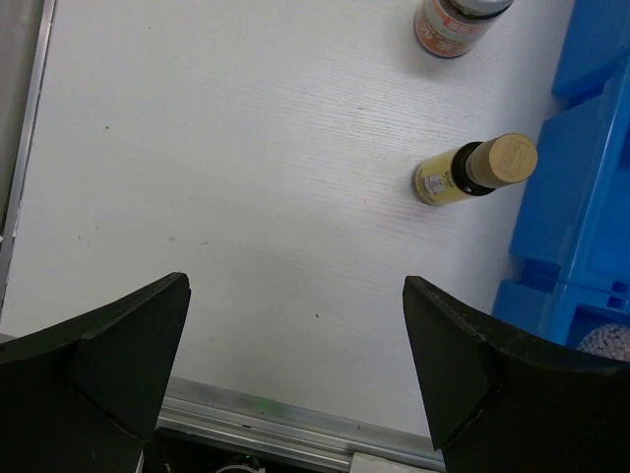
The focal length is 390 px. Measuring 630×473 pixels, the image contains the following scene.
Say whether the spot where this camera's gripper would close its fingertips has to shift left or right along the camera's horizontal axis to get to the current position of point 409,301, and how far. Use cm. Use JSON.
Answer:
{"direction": "right", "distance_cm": 4.2}

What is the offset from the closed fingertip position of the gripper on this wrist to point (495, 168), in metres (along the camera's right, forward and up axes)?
(0.110, 0.064, 0.057)

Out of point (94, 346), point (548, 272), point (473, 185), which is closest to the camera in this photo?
point (94, 346)

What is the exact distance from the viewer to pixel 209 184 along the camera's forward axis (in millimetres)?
373

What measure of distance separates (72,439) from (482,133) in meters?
0.380

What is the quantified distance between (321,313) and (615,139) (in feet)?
0.868

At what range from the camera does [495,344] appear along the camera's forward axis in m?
0.080

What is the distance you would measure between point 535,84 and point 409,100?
0.118 m

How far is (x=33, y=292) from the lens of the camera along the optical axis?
0.387 m

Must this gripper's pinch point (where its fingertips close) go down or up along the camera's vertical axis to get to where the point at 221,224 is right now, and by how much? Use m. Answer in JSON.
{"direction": "up", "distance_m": 0.032}

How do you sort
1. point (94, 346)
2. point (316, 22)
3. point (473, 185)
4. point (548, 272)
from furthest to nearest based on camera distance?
point (316, 22) > point (548, 272) > point (473, 185) > point (94, 346)

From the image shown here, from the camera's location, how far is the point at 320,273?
0.373m

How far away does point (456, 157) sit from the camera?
0.260 meters

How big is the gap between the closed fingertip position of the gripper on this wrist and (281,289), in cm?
22.9

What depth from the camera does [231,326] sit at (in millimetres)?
380

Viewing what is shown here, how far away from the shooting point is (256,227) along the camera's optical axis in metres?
0.373

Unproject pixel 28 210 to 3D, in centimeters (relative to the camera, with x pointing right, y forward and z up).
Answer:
(-27.9, 38.2, 3.0)

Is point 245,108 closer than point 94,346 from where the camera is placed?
No

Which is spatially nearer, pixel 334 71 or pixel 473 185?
pixel 473 185

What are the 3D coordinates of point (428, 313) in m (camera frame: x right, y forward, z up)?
(0.037, 0.117, -0.022)

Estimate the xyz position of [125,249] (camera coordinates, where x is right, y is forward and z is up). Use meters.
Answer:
(-0.180, 0.380, -0.009)

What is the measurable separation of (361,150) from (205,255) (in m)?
0.181

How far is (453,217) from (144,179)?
0.300 metres

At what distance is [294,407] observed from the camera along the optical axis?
1.260 ft

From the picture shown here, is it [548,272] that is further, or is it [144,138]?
[144,138]

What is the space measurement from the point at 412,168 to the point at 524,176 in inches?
6.15

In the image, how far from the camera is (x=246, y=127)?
368 millimetres
